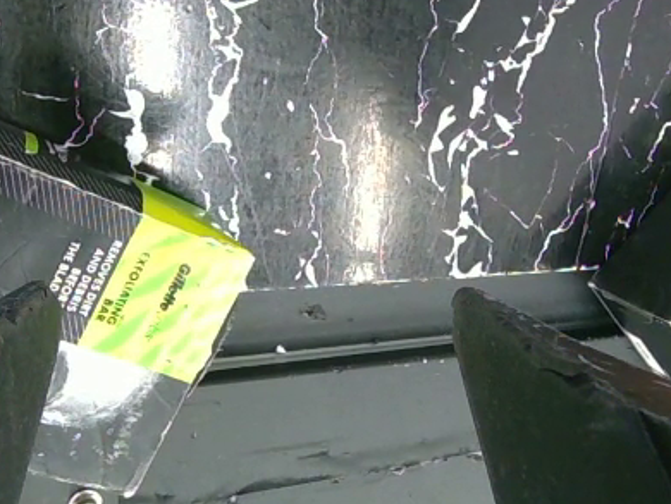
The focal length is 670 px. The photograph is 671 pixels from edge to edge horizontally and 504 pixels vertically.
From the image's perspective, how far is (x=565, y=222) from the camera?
14.32 inches

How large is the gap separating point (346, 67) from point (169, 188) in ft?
0.291

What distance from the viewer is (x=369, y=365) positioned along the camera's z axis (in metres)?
0.338

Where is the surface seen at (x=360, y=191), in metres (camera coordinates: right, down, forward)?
(0.011, -0.027, 0.301)

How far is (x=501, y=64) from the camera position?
0.311 metres

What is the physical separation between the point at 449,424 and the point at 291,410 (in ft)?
0.316

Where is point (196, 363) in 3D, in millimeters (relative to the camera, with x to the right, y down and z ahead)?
(-48, 39, 231)

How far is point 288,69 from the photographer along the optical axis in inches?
10.48

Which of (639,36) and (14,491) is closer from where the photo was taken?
(14,491)

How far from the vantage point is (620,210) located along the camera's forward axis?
1.245 feet

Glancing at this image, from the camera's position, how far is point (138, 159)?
25.1 centimetres

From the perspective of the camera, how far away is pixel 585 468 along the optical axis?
3.77 inches

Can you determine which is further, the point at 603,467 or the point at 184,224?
the point at 184,224

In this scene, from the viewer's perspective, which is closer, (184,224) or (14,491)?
(14,491)

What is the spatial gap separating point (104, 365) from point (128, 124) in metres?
0.090

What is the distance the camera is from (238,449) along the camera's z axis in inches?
12.45

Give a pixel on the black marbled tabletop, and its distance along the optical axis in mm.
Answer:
[405, 2], 279 mm

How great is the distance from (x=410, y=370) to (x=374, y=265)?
0.066 m
